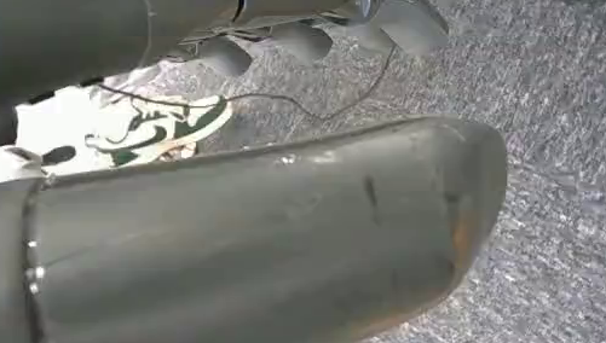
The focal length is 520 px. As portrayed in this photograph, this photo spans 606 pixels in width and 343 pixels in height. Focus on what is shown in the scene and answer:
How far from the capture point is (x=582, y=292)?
1.967 ft

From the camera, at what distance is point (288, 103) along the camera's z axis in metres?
1.05

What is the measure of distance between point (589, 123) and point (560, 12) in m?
0.17

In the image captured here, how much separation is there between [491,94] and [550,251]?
0.785 ft

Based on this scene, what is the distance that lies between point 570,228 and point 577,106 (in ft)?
0.52

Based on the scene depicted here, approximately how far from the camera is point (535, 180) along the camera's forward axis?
0.67 metres

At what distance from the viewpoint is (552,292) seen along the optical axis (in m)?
0.62

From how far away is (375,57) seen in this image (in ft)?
3.00

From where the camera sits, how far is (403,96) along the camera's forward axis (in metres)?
0.85

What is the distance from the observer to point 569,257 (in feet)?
2.03

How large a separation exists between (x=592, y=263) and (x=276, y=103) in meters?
0.66

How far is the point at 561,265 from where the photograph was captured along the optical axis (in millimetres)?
622

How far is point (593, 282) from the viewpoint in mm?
594

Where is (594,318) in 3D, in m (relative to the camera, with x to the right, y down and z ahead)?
(0.331, 0.167, 0.584)

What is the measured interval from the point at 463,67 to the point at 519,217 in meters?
0.25

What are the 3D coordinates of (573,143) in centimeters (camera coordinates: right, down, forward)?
(34.2, -3.6, 64.4)

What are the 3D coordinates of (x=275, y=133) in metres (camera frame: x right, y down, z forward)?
(-0.056, -0.078, 1.055)
